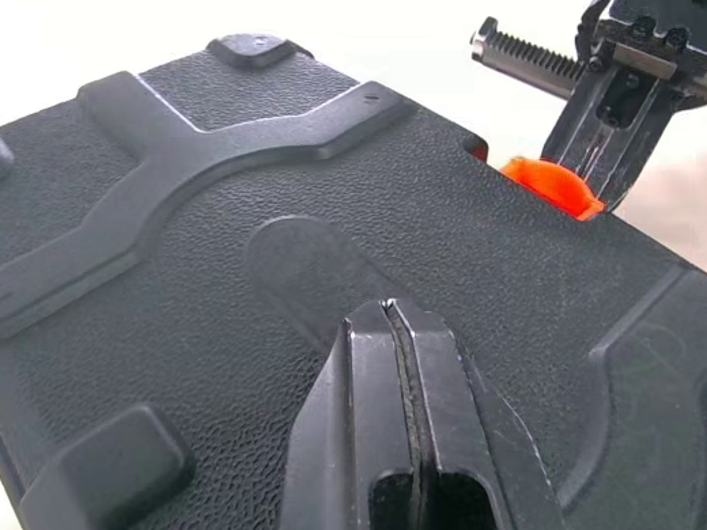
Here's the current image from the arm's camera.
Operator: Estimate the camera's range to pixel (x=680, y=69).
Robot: Roughly 15.6 centimetres.
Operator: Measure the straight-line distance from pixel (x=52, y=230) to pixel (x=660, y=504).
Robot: Approximately 14.5 centimetres.
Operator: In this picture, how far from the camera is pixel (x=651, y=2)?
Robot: It's about 15.3 centimetres away.
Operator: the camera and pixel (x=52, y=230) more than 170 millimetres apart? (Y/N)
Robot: N
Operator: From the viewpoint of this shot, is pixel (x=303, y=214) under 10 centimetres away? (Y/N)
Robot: N
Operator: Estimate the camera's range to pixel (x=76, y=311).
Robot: Roughly 11.5 centimetres from the viewpoint.
